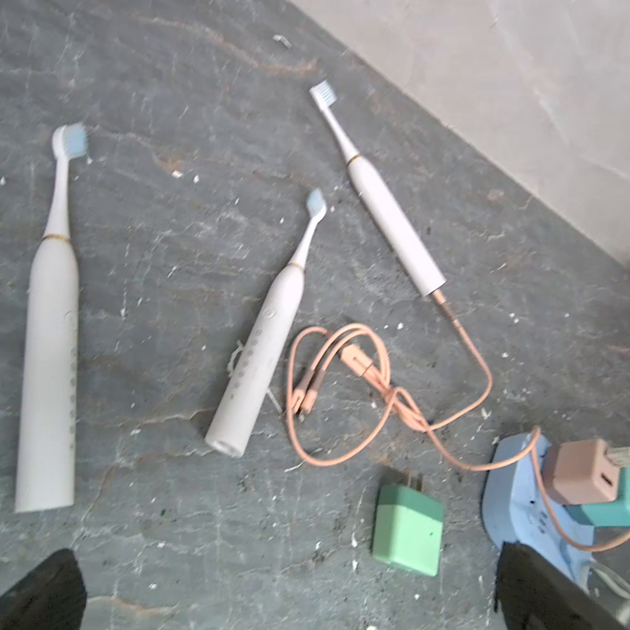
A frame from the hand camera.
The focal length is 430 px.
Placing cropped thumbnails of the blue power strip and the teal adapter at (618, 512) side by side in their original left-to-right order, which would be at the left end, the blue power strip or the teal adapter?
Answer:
the blue power strip
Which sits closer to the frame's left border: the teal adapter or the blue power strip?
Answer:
the blue power strip
